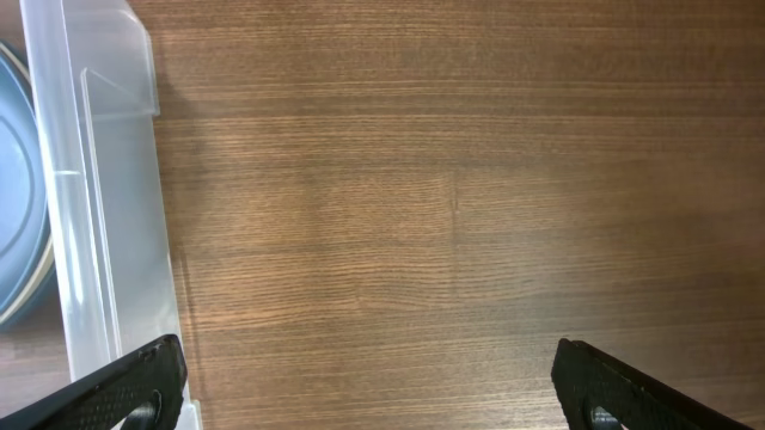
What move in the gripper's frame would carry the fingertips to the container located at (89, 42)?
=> 5.0in left, 2.7in up, 4.3in forward
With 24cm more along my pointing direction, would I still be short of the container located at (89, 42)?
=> no
